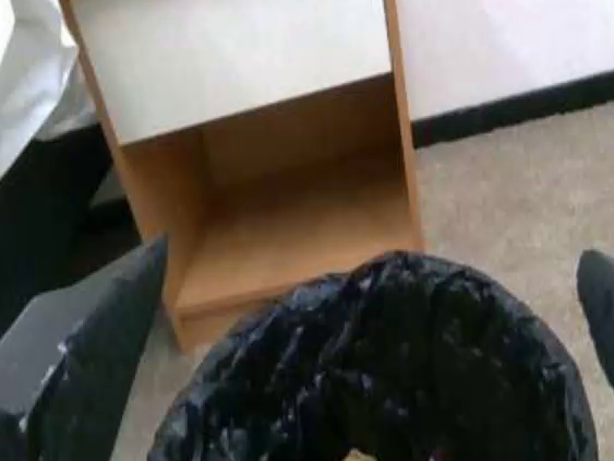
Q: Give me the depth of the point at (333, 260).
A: 31.4 in
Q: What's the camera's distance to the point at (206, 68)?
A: 26.2 in
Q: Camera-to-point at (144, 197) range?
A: 30.2 in
